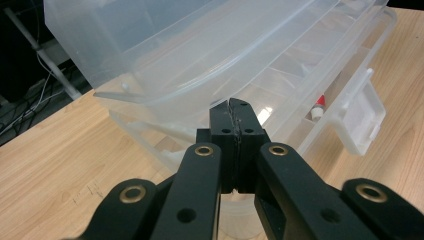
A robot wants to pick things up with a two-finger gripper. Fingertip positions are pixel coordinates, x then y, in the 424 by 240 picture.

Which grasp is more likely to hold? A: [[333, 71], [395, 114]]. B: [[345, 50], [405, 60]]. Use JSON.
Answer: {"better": "A", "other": "off_balance"}

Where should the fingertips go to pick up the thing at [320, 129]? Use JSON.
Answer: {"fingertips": [[323, 88], [398, 115]]}

